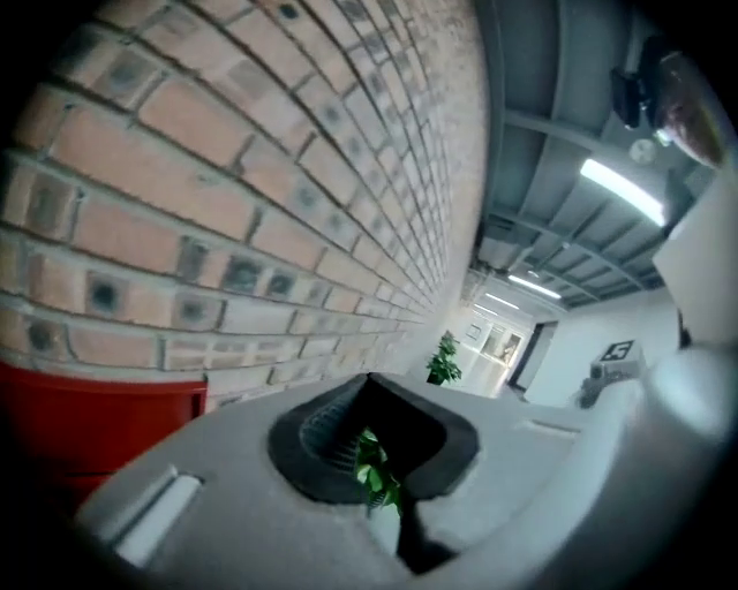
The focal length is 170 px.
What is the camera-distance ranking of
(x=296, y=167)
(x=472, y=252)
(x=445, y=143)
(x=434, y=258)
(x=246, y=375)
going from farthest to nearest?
(x=472, y=252) → (x=434, y=258) → (x=445, y=143) → (x=246, y=375) → (x=296, y=167)

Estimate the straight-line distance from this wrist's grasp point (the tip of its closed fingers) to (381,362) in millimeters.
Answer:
850

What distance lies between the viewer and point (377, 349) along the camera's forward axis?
74.5cm

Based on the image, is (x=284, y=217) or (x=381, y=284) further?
(x=381, y=284)

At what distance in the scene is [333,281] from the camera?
1.110 ft

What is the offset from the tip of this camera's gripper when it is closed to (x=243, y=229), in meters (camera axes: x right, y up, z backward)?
(-0.152, 0.124, -0.061)

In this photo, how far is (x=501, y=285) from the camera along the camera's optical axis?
378.6 centimetres

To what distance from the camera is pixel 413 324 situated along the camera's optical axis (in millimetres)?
1148

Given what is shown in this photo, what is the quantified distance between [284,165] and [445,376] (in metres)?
2.60

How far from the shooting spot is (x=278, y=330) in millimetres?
272

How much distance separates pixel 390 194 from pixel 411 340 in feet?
3.94

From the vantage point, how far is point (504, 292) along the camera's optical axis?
12.735ft

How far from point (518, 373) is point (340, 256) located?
5861 millimetres

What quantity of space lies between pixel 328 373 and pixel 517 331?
6.00 meters

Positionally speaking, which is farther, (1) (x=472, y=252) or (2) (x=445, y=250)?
(1) (x=472, y=252)

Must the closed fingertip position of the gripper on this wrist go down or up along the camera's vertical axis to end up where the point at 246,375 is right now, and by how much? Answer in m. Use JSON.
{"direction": "down", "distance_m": 0.090}

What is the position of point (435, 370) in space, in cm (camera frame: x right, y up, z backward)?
(93.3, -111.3, -222.4)

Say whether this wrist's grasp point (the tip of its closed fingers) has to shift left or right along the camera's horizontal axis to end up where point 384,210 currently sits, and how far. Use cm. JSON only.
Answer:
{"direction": "right", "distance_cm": 2.8}

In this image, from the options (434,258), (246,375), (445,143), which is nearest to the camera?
(246,375)

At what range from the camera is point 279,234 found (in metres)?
0.21

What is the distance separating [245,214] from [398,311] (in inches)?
26.37

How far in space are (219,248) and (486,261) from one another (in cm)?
369.2

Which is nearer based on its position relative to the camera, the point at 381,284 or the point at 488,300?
the point at 381,284

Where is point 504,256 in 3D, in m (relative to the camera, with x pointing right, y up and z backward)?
(2.259, 0.578, -2.441)

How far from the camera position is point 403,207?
426 mm

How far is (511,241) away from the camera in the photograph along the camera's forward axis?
2100 mm

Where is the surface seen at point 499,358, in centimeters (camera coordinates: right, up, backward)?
(393.3, -204.0, -430.5)
